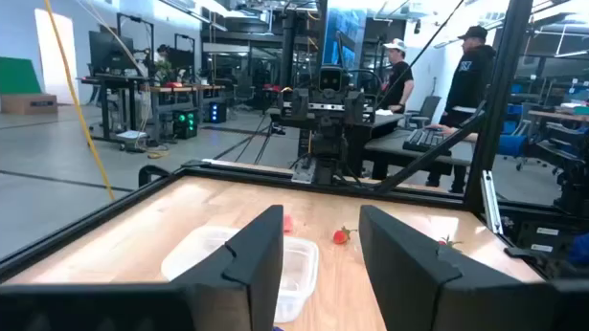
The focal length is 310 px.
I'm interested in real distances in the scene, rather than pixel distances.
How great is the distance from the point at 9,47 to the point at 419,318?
6.360 metres

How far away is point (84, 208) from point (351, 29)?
228.3cm

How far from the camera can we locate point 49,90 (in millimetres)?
4924

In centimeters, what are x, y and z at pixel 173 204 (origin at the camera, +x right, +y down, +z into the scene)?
(-24.6, 7.9, 63.1)

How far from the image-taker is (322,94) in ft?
2.003

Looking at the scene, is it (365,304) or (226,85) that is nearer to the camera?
(365,304)

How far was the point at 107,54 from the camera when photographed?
404.5cm

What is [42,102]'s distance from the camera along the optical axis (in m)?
4.875

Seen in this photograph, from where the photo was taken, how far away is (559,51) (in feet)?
12.625

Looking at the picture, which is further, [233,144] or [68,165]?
[233,144]

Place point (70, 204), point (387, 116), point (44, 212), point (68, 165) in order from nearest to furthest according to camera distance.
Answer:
1. point (387, 116)
2. point (44, 212)
3. point (70, 204)
4. point (68, 165)

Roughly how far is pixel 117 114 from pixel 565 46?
582.5 centimetres

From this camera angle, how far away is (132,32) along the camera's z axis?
15.053 ft

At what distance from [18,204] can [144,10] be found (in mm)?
3641

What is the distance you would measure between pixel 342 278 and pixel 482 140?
508 millimetres

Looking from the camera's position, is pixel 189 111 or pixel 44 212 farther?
pixel 189 111

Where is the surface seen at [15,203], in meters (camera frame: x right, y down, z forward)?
(-2.108, 0.286, 2.327)

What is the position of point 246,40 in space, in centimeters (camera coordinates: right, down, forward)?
(-77.9, -203.9, 505.5)

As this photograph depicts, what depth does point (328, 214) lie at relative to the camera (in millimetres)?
652

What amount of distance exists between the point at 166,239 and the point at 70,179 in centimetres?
301.2

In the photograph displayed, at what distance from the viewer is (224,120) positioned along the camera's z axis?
522.0cm

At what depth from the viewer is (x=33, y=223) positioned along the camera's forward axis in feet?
6.754

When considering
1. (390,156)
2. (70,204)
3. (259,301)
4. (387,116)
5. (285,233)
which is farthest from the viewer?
(70,204)
